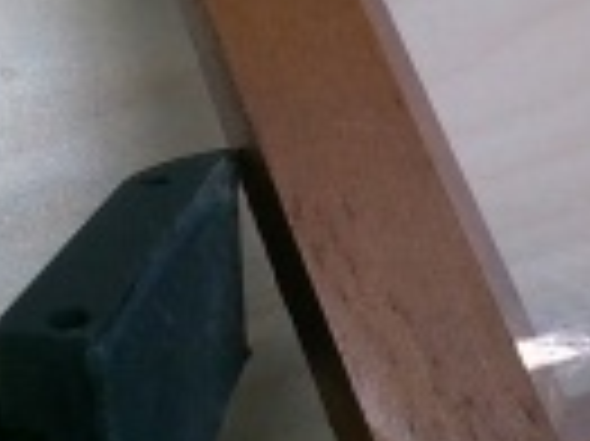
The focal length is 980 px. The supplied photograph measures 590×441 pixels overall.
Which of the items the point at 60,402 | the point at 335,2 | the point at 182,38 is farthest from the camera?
the point at 182,38

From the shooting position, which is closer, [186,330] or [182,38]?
[186,330]

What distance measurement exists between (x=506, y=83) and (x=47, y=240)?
0.073m

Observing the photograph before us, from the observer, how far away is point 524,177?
147mm

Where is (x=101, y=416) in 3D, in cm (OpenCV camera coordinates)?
(-1.3, 1.3, 7.0)

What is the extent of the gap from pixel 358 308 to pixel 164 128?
0.058 m

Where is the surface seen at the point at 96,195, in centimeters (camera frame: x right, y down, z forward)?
(-2.5, -0.3, 13.0)

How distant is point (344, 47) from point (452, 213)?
21 mm

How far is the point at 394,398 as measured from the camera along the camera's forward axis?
83mm

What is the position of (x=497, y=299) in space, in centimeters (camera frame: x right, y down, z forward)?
(1.8, 0.7, 8.7)

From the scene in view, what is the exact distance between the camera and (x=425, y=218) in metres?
0.093

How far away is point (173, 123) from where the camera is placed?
0.444 feet

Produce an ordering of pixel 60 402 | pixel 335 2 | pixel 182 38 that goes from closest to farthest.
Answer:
pixel 60 402, pixel 335 2, pixel 182 38

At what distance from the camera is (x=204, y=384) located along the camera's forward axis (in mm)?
90

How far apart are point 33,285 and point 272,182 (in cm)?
2.2

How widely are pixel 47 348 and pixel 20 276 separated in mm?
56

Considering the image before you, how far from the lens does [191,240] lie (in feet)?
0.283

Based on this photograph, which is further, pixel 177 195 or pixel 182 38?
pixel 182 38

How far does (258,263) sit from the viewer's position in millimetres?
117

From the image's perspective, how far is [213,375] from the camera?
0.092 m

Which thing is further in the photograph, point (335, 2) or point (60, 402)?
point (335, 2)

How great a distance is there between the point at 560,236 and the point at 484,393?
0.218 feet

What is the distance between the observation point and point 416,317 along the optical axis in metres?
0.087
